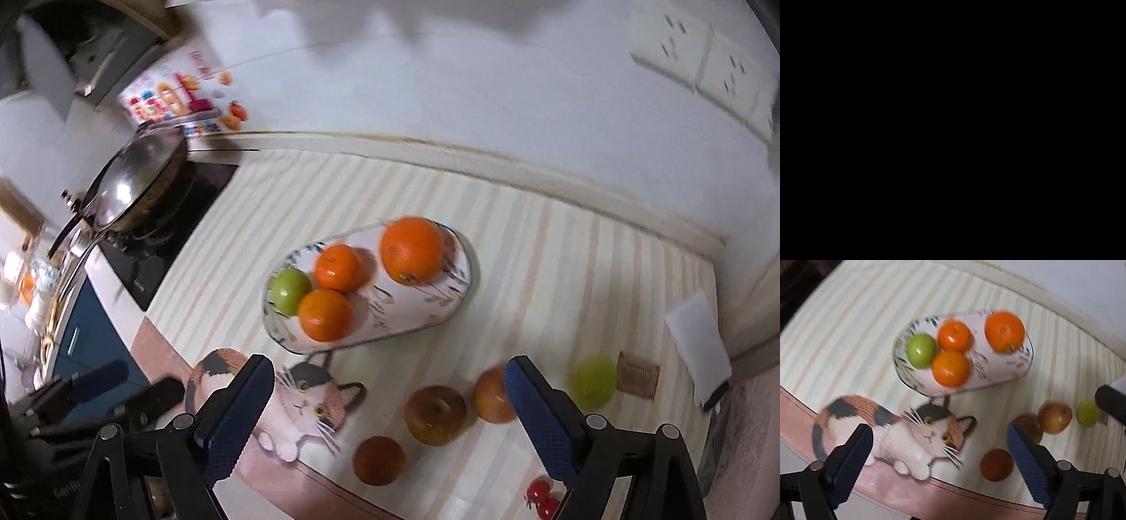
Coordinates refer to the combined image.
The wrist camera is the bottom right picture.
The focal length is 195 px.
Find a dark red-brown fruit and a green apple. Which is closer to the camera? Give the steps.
Dark red-brown fruit: at (996, 464), depth ≈ 26.5 cm
Green apple: at (921, 350), depth ≈ 31.4 cm
Compare the depths: 26.5 < 31.4
Answer: dark red-brown fruit
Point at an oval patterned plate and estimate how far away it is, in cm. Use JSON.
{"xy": [1000, 372], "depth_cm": 36.2}
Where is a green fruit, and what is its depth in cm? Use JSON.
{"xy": [1088, 413], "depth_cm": 31.3}
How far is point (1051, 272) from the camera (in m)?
0.371
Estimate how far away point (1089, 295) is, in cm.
35.9
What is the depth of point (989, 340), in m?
0.351
